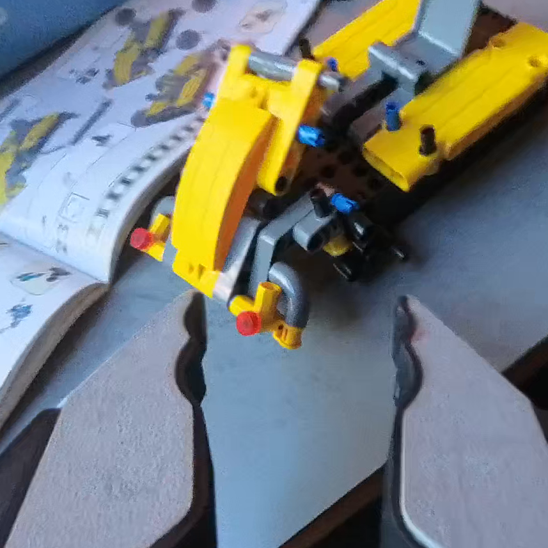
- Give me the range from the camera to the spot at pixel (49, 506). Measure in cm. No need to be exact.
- around 7 cm
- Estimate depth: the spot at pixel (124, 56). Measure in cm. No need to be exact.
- around 30 cm
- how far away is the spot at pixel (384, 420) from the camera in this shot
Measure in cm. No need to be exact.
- around 16 cm
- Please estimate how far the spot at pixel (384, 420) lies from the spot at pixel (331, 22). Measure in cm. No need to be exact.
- around 20 cm
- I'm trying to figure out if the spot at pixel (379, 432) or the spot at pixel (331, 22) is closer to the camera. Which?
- the spot at pixel (379, 432)
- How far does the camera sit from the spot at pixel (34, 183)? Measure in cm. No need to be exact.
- around 24 cm
